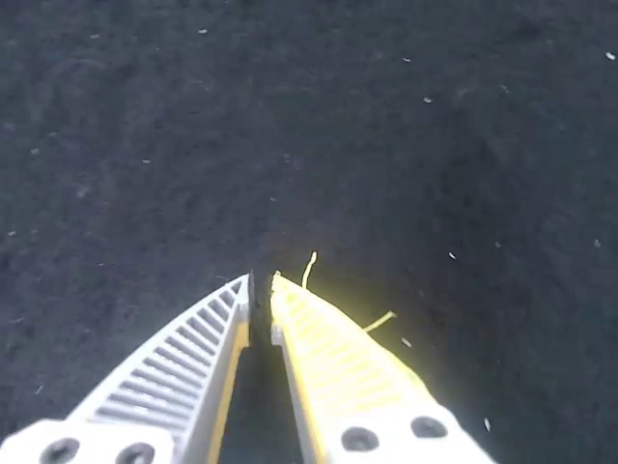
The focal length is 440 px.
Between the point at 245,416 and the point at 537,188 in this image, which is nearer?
the point at 245,416

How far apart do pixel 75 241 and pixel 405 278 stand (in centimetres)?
10.7

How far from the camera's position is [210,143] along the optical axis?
0.147m

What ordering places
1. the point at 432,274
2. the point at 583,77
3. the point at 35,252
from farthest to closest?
the point at 583,77, the point at 432,274, the point at 35,252

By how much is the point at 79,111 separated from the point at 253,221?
0.215ft

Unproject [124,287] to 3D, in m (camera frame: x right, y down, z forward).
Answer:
(-0.053, 0.019, 0.135)

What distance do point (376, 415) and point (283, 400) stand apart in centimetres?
6.8

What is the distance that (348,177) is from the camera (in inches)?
6.04

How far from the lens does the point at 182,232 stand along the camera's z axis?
0.141 meters

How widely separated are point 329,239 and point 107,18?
10.5cm

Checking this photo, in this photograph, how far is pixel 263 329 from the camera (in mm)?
139

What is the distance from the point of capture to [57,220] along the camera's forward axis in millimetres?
135

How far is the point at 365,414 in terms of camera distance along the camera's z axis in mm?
77

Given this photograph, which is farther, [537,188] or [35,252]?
[537,188]

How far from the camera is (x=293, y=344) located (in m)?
0.101

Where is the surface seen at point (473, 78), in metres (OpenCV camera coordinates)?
(0.067, -0.056, 0.169)

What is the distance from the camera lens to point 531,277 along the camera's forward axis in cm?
16.0

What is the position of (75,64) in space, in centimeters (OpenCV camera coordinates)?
(-7.2, -5.2, 14.3)

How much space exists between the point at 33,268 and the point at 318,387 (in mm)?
97

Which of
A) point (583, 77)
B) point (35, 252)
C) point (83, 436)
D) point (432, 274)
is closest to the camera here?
point (83, 436)

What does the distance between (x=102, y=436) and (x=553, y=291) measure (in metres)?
0.154

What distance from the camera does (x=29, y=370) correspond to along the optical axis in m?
0.128
